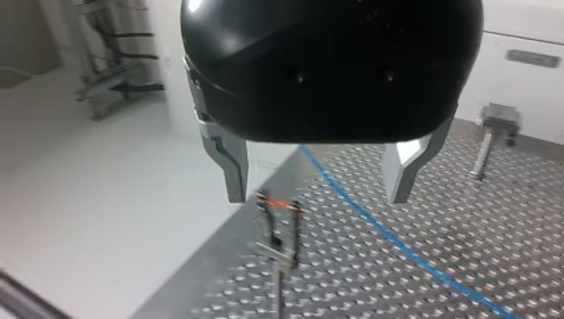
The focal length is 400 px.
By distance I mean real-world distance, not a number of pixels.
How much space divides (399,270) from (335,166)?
0.194 metres

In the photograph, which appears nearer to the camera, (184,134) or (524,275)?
(524,275)

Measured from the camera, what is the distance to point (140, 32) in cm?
196.0

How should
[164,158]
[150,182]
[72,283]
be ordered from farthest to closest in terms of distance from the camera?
[164,158] → [150,182] → [72,283]

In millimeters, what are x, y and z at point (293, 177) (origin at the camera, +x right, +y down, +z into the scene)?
(10, 8, 569)

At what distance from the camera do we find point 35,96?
2.214 m

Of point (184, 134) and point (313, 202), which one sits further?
point (184, 134)

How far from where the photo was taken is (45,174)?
1684 mm

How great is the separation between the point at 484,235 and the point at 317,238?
202 mm

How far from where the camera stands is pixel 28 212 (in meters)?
1.507

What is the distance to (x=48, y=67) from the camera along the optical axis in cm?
241.2

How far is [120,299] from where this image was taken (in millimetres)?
1221

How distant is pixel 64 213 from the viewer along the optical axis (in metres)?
1.507

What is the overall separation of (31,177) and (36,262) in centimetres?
49.4

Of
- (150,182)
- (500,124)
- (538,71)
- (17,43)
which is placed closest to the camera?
(500,124)

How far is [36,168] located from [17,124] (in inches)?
17.01

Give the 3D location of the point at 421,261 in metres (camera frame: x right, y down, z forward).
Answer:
(0.149, 0.099, 0.448)

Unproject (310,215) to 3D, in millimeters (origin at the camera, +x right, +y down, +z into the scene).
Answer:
(30, 55, 507)

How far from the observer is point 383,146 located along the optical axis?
2.075ft

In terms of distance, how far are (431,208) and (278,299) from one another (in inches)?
10.75

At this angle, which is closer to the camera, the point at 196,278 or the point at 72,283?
the point at 196,278

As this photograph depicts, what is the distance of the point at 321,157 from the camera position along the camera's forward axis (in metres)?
0.609

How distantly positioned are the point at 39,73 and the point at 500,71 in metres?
2.478
